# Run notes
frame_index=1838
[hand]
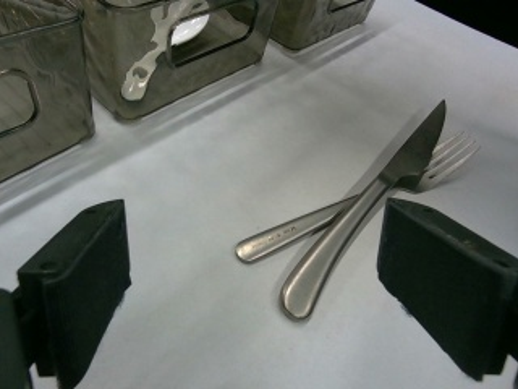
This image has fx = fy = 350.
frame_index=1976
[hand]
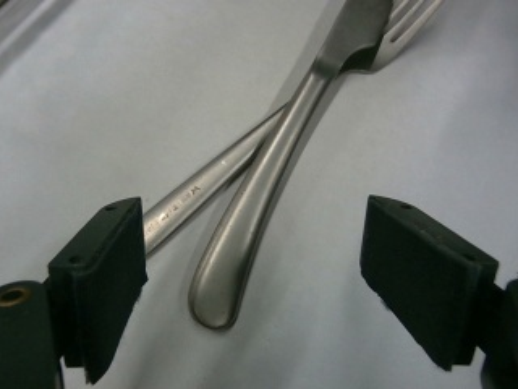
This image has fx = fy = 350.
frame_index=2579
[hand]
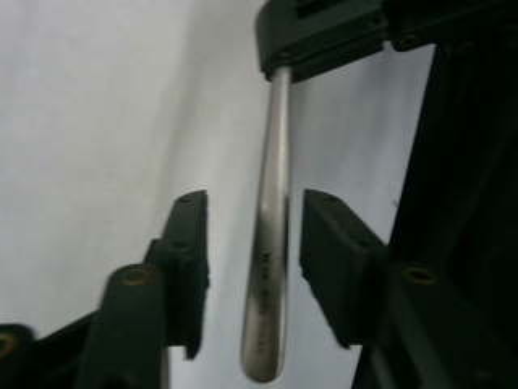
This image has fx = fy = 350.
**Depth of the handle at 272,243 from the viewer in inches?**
4.0

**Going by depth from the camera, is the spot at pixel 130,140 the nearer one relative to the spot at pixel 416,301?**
no

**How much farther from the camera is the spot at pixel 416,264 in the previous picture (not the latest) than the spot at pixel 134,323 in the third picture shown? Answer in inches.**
0.9

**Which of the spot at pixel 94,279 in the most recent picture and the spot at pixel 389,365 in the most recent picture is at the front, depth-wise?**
spot at pixel 389,365 in the most recent picture

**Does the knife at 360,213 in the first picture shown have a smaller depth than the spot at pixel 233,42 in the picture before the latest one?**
no

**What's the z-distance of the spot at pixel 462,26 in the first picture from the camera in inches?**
18.8

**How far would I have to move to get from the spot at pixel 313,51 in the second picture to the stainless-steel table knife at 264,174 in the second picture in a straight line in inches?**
2.8

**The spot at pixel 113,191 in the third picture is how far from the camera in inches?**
6.7

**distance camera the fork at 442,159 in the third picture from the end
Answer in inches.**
11.1

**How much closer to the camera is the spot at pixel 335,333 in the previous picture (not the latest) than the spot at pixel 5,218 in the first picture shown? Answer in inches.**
1.4

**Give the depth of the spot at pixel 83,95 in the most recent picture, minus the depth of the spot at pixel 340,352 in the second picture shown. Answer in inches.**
1.6

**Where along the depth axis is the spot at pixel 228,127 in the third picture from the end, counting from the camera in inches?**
9.8

